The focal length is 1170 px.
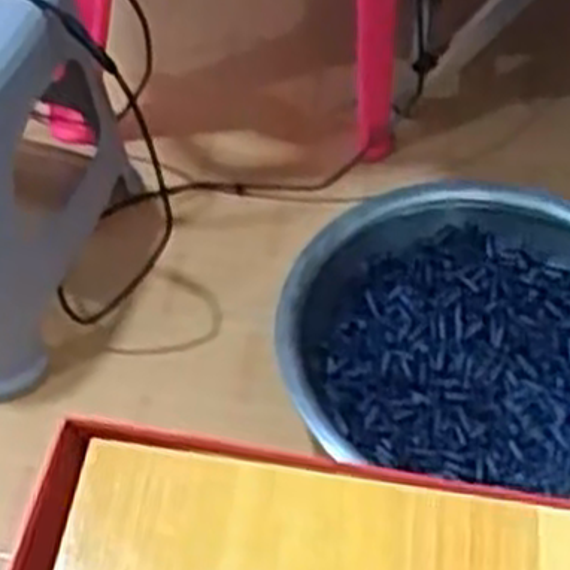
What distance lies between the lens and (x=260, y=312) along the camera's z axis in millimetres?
1076

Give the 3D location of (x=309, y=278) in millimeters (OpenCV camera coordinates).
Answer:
(21, -6, 1020)

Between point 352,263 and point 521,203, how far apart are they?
15.4cm

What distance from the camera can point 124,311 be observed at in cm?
107.6

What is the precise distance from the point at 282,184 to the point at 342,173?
61 mm

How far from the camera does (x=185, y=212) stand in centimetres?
117.3

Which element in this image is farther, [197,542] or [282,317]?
[282,317]

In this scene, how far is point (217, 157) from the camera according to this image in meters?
1.228

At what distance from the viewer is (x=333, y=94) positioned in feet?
4.122

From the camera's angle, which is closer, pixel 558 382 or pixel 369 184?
pixel 558 382

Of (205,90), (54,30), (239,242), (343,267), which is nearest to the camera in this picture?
(54,30)

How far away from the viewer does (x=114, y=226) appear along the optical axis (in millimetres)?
1119

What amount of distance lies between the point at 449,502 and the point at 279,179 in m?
0.801

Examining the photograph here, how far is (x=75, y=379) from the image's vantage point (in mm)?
1055

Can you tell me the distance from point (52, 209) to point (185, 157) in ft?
0.535

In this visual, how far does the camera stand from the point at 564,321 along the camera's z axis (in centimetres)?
105.5

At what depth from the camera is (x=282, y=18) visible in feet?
5.003

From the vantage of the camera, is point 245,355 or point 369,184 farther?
point 369,184

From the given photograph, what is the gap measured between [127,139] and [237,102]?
0.176 metres

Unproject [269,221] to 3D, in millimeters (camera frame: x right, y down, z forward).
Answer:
(-16, -64, 1181)

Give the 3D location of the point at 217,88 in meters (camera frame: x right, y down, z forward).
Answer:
(-0.078, -0.227, 1.341)

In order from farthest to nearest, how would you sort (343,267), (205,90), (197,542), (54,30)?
1. (205,90)
2. (343,267)
3. (54,30)
4. (197,542)

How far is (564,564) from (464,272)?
0.665m
